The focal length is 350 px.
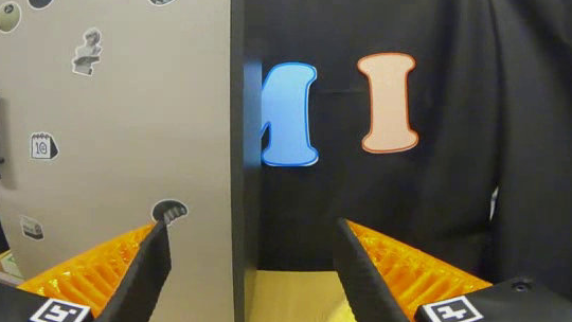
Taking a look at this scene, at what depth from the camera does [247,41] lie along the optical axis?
38.7 centimetres

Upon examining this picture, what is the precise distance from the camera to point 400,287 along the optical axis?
107mm

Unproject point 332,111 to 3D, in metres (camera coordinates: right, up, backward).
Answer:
(0.126, 0.147, -0.900)

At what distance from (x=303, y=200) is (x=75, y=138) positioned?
2.155 feet

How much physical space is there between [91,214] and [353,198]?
715 mm

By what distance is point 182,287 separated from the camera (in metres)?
0.47

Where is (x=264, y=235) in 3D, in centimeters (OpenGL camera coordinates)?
(-5.5, -23.8, -92.1)

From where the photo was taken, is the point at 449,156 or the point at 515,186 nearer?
the point at 515,186

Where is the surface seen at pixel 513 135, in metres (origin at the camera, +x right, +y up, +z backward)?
(0.609, 0.038, -0.757)

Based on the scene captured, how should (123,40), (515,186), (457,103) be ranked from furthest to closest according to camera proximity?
(457,103)
(515,186)
(123,40)

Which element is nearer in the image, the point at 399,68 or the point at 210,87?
the point at 210,87

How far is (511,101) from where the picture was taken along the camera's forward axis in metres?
0.76

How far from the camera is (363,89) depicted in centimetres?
90.9

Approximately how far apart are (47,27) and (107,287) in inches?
16.12

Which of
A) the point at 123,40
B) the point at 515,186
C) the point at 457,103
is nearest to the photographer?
the point at 123,40

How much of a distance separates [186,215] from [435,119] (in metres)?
0.81

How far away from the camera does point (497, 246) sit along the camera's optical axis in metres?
0.77

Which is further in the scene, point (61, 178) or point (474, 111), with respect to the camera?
point (474, 111)

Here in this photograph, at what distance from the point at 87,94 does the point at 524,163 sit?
0.94 m

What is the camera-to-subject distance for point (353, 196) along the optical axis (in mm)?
961

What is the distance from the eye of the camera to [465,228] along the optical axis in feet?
2.94

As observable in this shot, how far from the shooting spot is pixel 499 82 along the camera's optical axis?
2.645ft

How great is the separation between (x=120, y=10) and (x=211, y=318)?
53.0 centimetres
